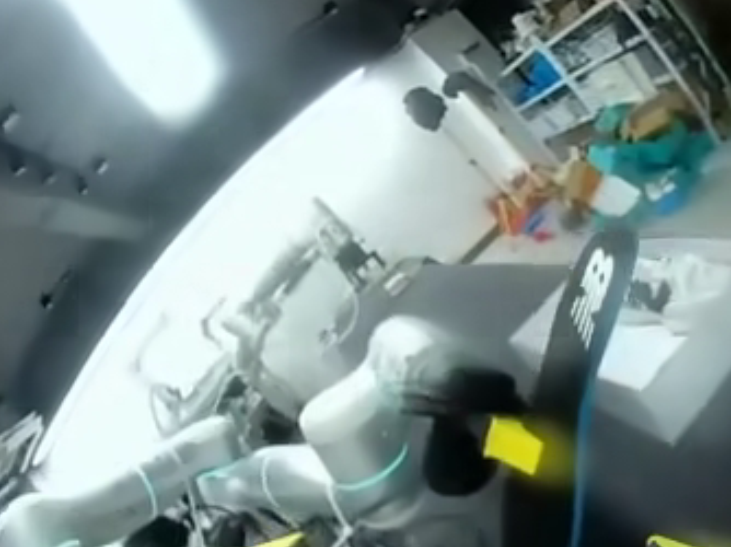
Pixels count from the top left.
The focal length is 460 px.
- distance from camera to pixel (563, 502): 20.3 centimeters
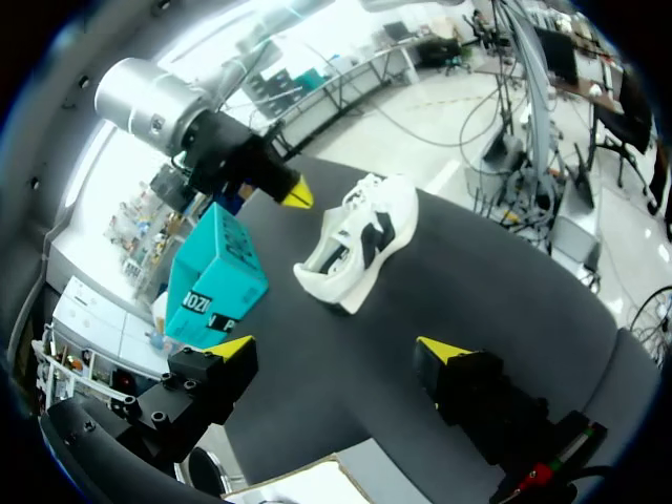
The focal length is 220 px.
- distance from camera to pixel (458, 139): 154.9 centimeters
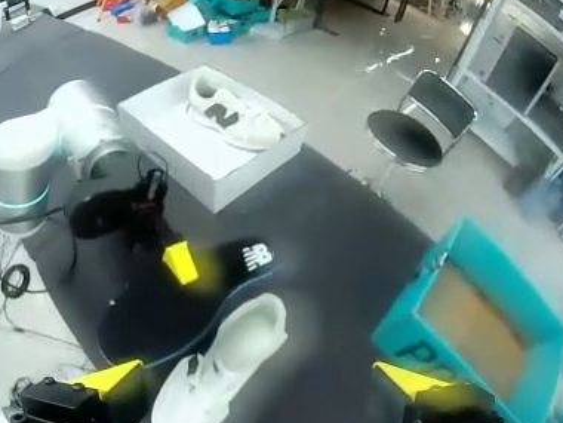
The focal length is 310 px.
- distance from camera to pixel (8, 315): 104.6 centimeters
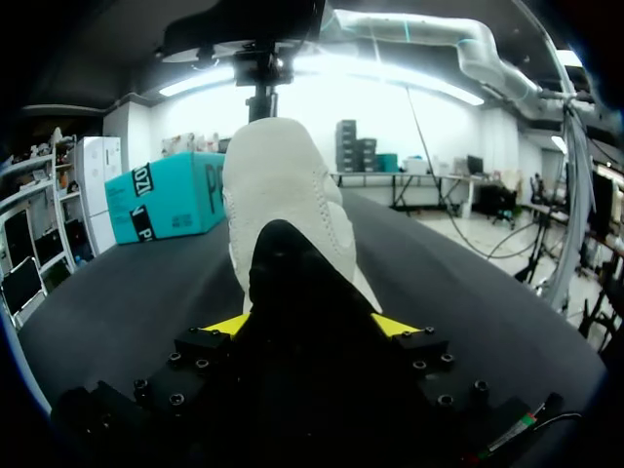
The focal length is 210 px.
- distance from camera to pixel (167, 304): 15.0 centimeters
